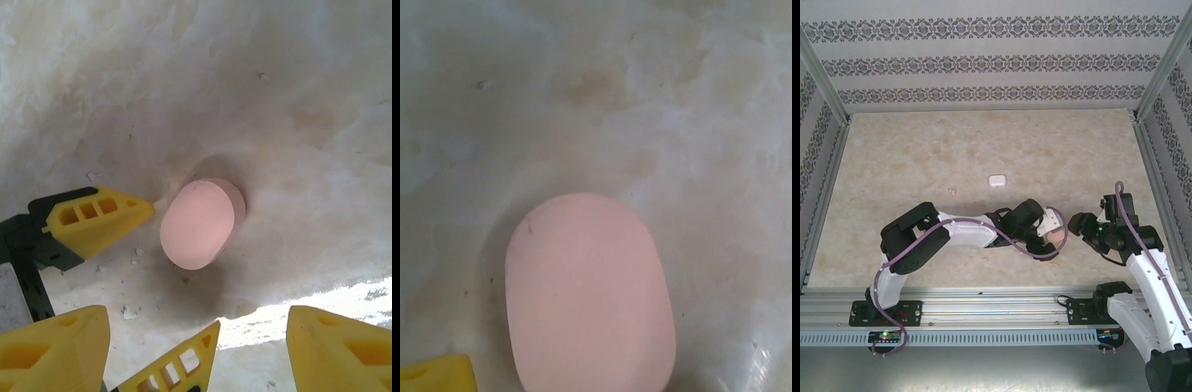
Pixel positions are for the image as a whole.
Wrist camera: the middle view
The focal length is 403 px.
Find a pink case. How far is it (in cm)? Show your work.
Pixel: (590, 312)
Edges: (510, 327), (669, 296)
Span in pixels = √((669 − 510)² + (327 − 296)²) = 162 px
Real span ≈ 3.9 cm
Distance from the camera = focal length × real span / span in pixels = 403 × 3.9 / 162 = 9.7 cm
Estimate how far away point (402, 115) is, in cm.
13.5
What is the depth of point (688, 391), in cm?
11.9
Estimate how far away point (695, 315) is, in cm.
12.7
